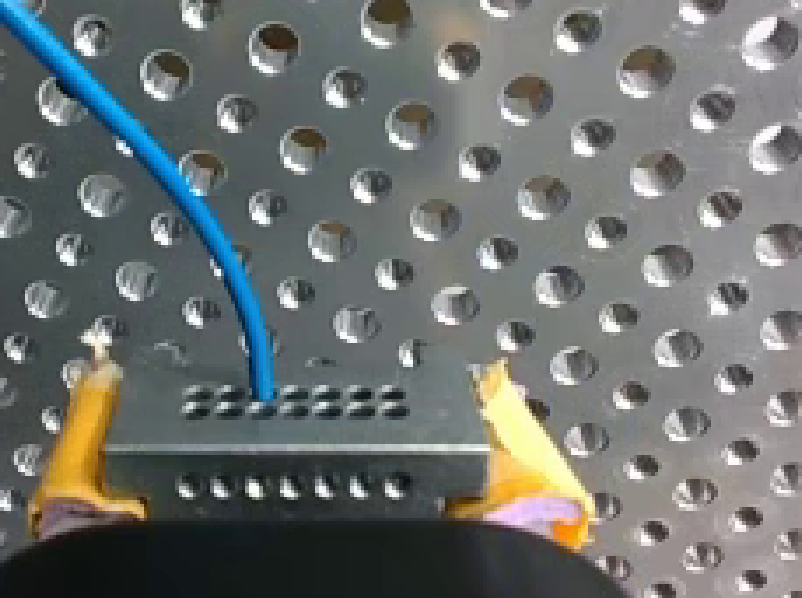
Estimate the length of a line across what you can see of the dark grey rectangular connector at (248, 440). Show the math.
Real size ≈ 4.4 cm
Edge pixels: (106, 440), (485, 440)
Size in the image = 485 - 106 = 379 px
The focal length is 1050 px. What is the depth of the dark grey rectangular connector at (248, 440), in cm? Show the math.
Distance from the camera = focal length × real size / size in the image = 1050 × 4.4 / 379 = 12.2 cm
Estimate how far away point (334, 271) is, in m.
0.21
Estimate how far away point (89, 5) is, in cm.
18.2
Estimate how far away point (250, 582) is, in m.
0.09
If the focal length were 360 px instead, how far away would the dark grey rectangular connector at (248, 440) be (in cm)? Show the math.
Distance from the camera = focal length × real size / size in the image = 360 × 4.4 / 379 = 4.2 cm
